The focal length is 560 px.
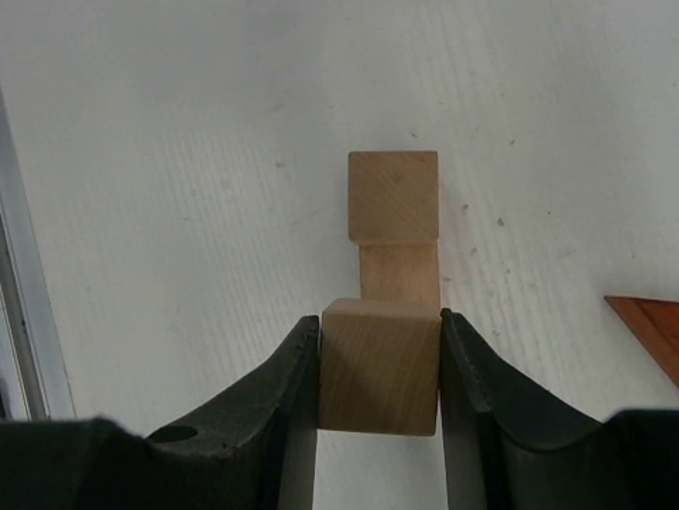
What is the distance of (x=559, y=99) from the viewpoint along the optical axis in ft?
0.720

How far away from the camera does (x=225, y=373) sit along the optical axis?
0.745 feet

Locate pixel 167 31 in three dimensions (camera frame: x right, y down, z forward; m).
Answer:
(-0.072, -0.094, 0.237)

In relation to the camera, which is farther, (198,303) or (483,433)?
(198,303)

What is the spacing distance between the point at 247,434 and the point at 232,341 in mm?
159

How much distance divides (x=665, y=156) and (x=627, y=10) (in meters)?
0.064

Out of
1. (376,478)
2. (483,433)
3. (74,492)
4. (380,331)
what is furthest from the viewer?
(376,478)

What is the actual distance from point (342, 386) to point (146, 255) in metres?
0.123

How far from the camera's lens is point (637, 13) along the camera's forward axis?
21.9 cm

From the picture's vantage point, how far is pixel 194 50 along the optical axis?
0.773ft

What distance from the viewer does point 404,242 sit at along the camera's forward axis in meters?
0.188

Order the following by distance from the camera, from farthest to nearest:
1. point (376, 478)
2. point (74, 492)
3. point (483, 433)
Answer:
point (376, 478) → point (483, 433) → point (74, 492)

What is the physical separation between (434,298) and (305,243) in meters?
0.064

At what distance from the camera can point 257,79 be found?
23.2 cm

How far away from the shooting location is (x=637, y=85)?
0.217 metres

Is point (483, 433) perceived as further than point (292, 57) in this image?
No

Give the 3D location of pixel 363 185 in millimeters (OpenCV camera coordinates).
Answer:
(8, -24, 189)

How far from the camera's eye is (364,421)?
14.5 cm

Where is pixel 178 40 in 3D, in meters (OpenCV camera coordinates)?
(-0.067, -0.090, 0.237)

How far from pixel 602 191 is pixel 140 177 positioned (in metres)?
0.189

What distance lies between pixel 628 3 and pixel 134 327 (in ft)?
0.801

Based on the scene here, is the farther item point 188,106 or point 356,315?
point 188,106

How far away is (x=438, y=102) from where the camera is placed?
22.5 cm
